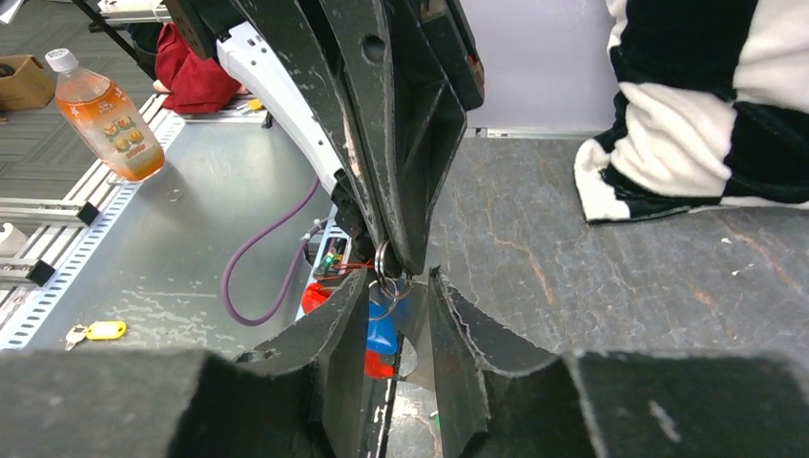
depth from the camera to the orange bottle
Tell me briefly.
Close to 56.6 cm.
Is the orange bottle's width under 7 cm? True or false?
false
